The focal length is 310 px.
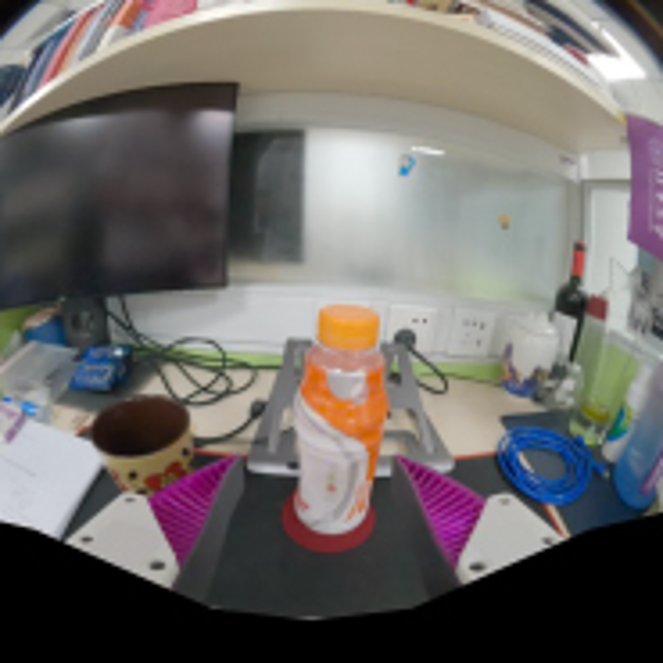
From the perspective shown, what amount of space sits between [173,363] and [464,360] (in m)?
0.523

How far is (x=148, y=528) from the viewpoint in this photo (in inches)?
2.70

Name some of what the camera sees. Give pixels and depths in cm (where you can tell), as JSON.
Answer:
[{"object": "small brown bowl", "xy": [141, 431], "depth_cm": 24.1}, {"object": "dark monitor", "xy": [102, 206], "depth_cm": 33.2}, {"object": "clear bottle", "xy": [338, 431]}, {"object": "cluttered desk", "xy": [216, 421], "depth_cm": 38.7}]

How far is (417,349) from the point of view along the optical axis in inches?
20.24

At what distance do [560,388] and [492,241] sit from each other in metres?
0.275

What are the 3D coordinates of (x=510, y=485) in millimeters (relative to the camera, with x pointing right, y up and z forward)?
(211, -176, 284)

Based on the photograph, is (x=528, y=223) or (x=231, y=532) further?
(x=528, y=223)

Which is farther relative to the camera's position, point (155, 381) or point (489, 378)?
point (489, 378)

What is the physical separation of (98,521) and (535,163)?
0.691m

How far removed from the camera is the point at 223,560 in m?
0.194

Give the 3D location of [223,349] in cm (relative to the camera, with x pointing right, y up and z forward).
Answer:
(-18.8, -3.1, 52.8)

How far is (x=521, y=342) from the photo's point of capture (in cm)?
43.0

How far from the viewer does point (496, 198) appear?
457mm

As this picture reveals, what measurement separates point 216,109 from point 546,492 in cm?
64.3

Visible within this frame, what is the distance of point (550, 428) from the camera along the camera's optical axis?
1.241 ft

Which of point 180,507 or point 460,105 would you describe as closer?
point 180,507

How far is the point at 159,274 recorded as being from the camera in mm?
400

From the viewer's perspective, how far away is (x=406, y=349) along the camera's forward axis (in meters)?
0.448
